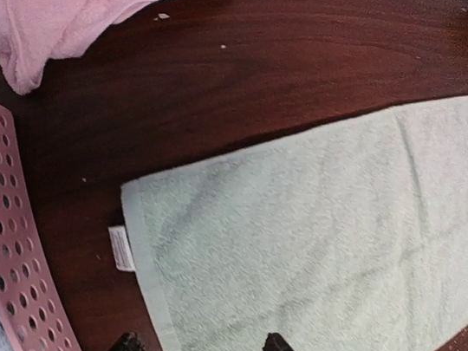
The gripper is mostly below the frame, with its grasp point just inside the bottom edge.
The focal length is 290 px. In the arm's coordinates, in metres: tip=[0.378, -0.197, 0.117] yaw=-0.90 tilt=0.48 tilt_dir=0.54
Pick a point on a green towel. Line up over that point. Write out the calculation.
Green towel: pixel (322, 237)
Where the gripper would land: (190, 279)
Offset right in the image ≈ 0.101 m
Offset up in the image ≈ 0.029 m
Image right, in the arm's axes = (cos(yaw), sin(yaw)) = (cos(-0.90), sin(-0.90)) = (0.622, -0.783)
Image up, in the arm's axes = (-sin(yaw), cos(yaw)) = (0.783, 0.622)
Move = offset right × image right + offset up × image up = 0.101 × (0.622, -0.783) + 0.029 × (0.783, 0.622) = (0.086, -0.061) m
Target = tip + move = (0.378, -0.197) + (0.086, -0.061) = (0.464, -0.258) m
Length of the move = √(0.086² + (-0.061)²) = 0.105 m
Lined up before the move (within 0.02 m)? 0.105 ≥ 0.02, so no
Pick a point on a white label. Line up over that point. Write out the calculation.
White label: pixel (118, 232)
Where the gripper would land: (190, 279)
Offset right in the image ≈ -0.050 m
Offset up in the image ≈ 0.033 m
Image right, in the arm's axes = (cos(yaw), sin(yaw)) = (cos(-0.90), sin(-0.90)) = (0.622, -0.783)
Image up, in the arm's axes = (-sin(yaw), cos(yaw)) = (0.783, 0.622)
Move = offset right × image right + offset up × image up = -0.050 × (0.622, -0.783) + 0.033 × (0.783, 0.622) = (-0.005, 0.060) m
Target = tip + move = (0.378, -0.197) + (-0.005, 0.060) = (0.373, -0.137) m
Length of the move = √((-0.005)² + 0.060²) = 0.060 m
Lined up before the move (within 0.02 m)? 0.060 ≥ 0.02, so no
